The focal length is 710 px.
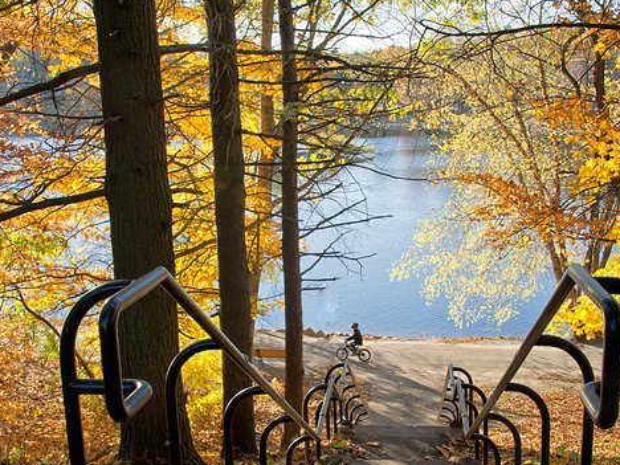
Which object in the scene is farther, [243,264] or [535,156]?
[535,156]

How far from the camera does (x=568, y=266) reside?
7.68 feet

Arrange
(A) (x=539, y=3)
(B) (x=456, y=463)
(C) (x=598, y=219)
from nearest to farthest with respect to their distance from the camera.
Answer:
(A) (x=539, y=3) → (B) (x=456, y=463) → (C) (x=598, y=219)

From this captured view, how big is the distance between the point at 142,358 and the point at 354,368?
14221mm

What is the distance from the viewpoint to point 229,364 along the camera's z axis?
26.8 feet

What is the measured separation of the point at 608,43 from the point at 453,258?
16604mm

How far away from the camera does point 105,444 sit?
9.40 metres

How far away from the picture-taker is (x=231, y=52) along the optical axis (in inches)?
275

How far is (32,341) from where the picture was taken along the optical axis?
13661mm

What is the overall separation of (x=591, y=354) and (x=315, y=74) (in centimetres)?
1491

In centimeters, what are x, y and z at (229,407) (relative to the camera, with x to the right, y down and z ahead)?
(-42, 91, 366)

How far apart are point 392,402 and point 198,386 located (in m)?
4.45

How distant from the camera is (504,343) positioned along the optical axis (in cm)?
2494

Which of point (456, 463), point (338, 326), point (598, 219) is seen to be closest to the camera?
point (456, 463)

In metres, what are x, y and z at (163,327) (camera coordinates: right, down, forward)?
(-1.16, 0.76, 5.65)

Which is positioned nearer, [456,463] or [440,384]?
[456,463]

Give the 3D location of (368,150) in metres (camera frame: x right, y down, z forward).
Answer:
(0.65, -0.91, 7.91)

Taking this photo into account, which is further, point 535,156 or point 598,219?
point 535,156

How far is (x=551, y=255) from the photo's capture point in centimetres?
1864

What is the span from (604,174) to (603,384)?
757 centimetres

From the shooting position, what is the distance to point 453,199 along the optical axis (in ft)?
72.3

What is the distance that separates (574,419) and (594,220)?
5.62 m

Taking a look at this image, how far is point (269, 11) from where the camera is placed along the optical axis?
40.6 ft
